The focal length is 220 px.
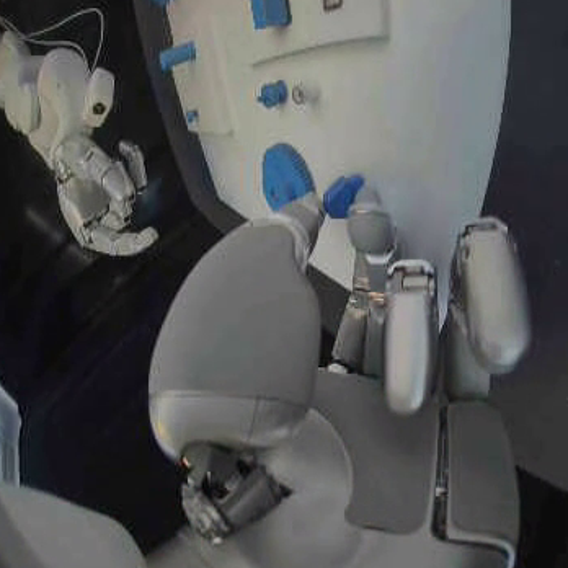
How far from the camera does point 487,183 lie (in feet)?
0.223

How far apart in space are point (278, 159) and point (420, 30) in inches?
5.13

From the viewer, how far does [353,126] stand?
0.363ft

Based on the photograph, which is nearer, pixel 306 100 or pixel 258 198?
pixel 306 100

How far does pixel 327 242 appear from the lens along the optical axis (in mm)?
203

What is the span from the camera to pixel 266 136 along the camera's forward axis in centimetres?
18.6

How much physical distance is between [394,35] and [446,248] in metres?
0.098

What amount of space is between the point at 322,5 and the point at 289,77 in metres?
0.055

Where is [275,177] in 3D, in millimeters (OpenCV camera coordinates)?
(-9, -72, 180)

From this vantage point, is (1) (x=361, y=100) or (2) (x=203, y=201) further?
(2) (x=203, y=201)

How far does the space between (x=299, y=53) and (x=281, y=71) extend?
0.91 inches

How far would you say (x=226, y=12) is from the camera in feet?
0.402

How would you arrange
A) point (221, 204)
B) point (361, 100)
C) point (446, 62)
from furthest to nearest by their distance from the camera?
1. point (221, 204)
2. point (361, 100)
3. point (446, 62)

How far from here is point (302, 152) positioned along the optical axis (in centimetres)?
16.0

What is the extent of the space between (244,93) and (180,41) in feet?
0.505

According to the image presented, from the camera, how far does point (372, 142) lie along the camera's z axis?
107 millimetres

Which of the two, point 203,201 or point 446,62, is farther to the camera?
point 203,201

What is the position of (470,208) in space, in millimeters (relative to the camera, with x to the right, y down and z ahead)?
(92, -28, 81)

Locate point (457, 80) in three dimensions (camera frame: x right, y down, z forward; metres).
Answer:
(0.069, -0.065, 0.055)

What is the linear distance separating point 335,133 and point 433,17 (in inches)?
3.24

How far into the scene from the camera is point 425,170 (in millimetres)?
91

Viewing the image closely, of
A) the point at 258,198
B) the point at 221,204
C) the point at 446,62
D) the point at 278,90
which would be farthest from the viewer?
the point at 221,204

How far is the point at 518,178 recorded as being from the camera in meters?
0.055
